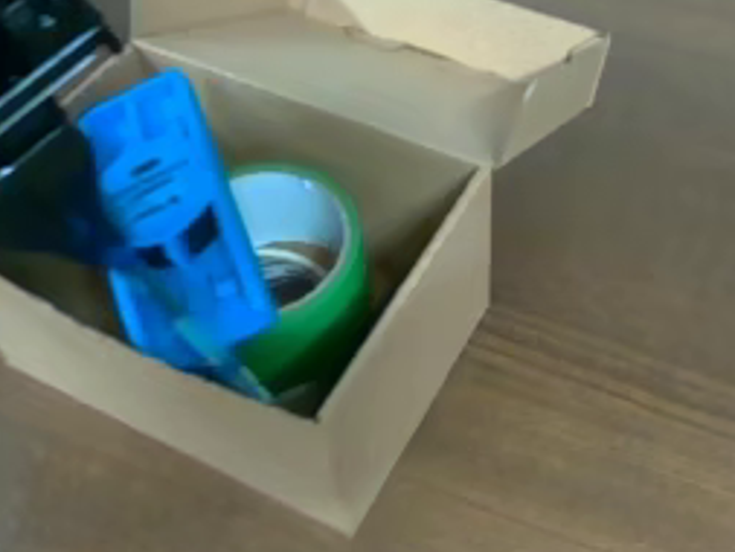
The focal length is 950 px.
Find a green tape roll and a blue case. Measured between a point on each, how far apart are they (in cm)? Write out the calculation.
Green tape roll: at (303, 225), depth ≈ 43.4 cm
Blue case: at (187, 262), depth ≈ 37.2 cm
Difference in the image plane ≈ 3.9 cm
Depth difference = 43.4 - 37.2 = 6.2 cm
Straight-line distance = sqrt(difference in the image plane^2 + depth difference^2) = sqrt(3.9^2 + 6.2^2) = 7.3 cm
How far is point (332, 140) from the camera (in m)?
0.431
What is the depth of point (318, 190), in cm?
42.1
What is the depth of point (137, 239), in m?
0.369
